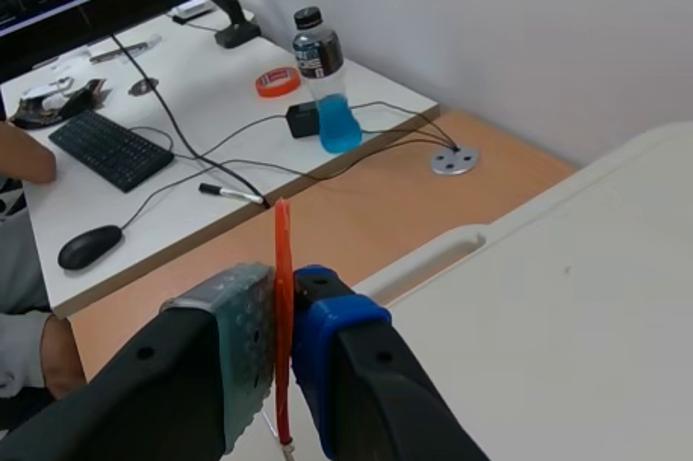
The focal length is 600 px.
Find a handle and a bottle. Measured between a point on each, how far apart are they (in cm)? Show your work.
Handle: at (444, 251), depth ≈ 44.0 cm
Bottle: at (320, 55), depth ≈ 85.7 cm
Gap in the image plane ≈ 32.0 cm
Depth gap = 85.7 − 44.0 = 41.7 cm
Distance = √(gap in the image plane² + depth gap²) = √(32.0² + 41.7²) = 52.6 cm
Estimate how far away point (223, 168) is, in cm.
97.1
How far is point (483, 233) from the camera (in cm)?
43.3
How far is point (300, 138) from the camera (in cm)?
103.1
